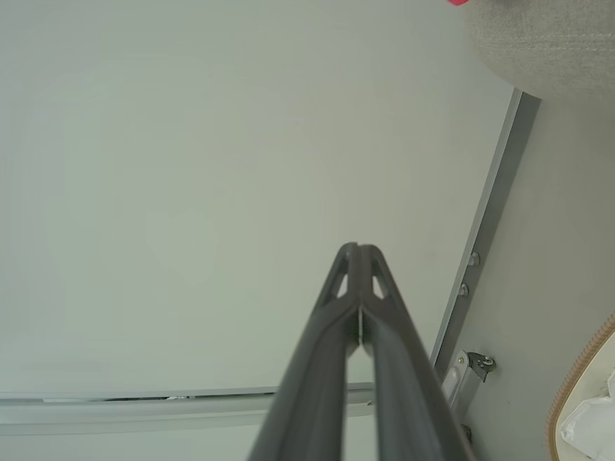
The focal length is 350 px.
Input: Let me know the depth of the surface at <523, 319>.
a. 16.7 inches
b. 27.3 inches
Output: b. 27.3 inches
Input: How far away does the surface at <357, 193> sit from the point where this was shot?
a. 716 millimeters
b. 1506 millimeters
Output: a. 716 millimeters
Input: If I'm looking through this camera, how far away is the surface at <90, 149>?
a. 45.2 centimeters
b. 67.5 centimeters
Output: b. 67.5 centimeters
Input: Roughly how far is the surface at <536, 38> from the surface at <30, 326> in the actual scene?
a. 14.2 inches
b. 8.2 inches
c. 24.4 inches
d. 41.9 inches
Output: d. 41.9 inches
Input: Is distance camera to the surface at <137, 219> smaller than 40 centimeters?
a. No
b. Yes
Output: a. No
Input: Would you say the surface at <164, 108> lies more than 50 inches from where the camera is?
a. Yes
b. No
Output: b. No
